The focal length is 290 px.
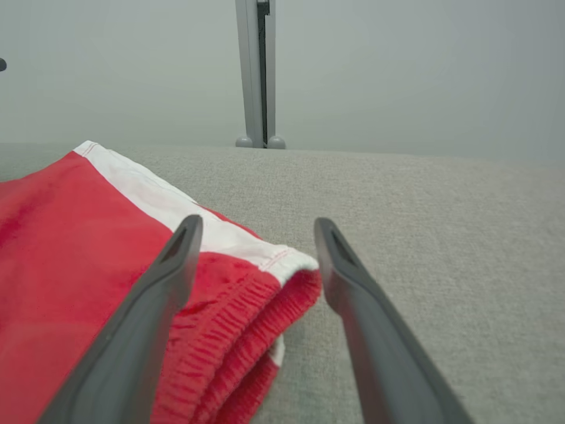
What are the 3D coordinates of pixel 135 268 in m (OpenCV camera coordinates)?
(-0.093, 0.036, 0.174)

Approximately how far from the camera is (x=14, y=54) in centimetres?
55.8

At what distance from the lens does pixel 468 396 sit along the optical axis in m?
0.133

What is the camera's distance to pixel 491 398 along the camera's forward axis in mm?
133

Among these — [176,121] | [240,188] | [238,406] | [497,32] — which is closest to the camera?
[238,406]

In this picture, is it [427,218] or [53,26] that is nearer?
[427,218]

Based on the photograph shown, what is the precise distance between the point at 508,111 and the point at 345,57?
31.0 cm

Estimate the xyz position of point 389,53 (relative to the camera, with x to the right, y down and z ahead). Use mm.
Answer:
(184, -272, 499)

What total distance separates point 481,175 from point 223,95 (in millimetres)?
465

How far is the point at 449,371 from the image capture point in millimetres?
141

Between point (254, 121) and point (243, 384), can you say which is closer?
point (243, 384)

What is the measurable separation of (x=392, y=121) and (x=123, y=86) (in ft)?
1.833

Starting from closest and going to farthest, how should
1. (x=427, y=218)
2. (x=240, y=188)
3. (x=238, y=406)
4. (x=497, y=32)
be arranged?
(x=238, y=406) → (x=427, y=218) → (x=240, y=188) → (x=497, y=32)

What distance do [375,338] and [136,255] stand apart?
16.6cm

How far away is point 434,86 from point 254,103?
13.13 inches

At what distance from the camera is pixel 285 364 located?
140 mm

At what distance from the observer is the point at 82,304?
0.158 metres

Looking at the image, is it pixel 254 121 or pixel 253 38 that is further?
pixel 254 121

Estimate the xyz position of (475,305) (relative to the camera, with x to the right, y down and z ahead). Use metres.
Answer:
(0.110, 0.054, 0.169)

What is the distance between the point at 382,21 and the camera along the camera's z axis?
0.472 m

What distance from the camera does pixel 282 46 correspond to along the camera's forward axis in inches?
20.24

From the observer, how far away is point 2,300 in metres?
0.159

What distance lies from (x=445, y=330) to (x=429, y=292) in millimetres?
24
